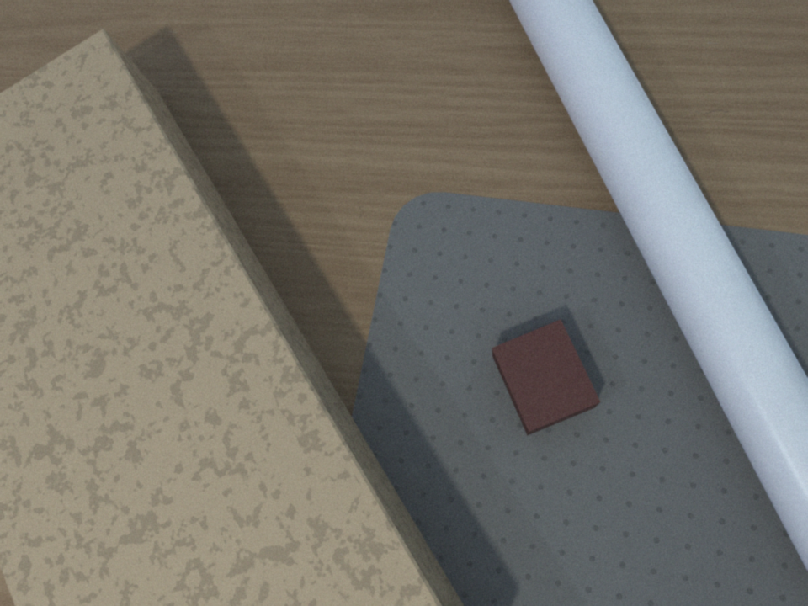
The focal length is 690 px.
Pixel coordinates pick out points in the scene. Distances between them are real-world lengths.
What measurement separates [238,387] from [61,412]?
0.055m

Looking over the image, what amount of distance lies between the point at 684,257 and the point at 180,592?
0.175m

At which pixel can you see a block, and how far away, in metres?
[544,377], 0.217 metres

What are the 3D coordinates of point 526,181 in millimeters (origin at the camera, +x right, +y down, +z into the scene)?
(44, -44, 252)

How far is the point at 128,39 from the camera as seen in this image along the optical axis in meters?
0.294

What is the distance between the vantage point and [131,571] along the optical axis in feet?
0.631

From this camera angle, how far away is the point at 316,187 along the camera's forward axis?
0.862 feet

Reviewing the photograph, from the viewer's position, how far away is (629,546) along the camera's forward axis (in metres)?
0.214

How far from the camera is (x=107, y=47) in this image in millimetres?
242

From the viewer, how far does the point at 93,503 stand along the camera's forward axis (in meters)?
0.199

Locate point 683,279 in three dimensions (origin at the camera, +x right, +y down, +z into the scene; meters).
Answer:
(0.085, -0.007, 0.212)

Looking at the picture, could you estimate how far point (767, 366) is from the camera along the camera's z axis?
0.651 ft

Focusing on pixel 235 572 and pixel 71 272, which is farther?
pixel 71 272

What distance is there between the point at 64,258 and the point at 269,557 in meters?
0.115

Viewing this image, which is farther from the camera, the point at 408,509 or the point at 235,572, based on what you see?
the point at 408,509

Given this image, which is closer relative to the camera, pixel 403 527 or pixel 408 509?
pixel 403 527

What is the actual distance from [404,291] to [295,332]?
4.2 centimetres

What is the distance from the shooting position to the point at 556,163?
25.2cm
